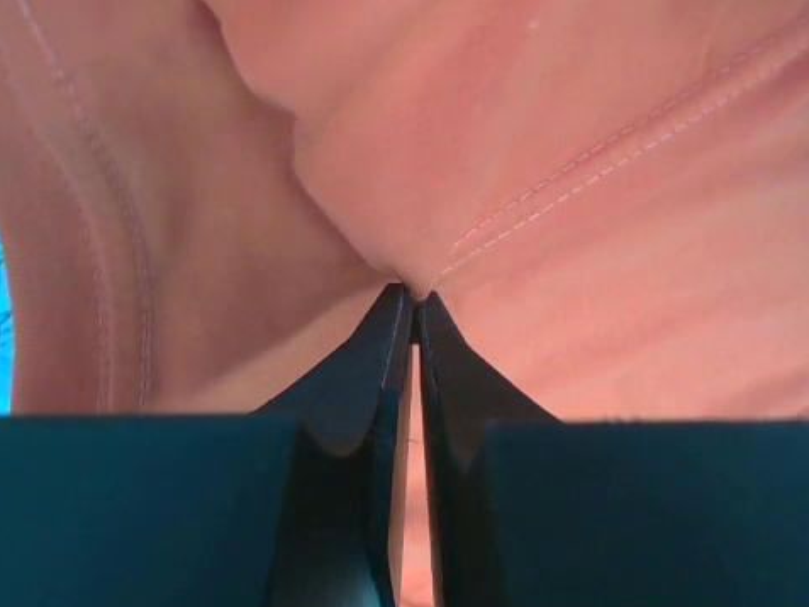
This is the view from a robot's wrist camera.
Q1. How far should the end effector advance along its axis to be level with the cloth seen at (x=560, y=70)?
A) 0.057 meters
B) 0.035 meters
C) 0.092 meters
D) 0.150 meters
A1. B

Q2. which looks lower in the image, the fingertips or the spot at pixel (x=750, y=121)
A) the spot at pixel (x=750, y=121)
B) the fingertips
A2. B

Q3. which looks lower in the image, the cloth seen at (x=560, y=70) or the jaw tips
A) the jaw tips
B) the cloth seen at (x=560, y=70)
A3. A

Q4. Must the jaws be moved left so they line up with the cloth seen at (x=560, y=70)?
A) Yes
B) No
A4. B

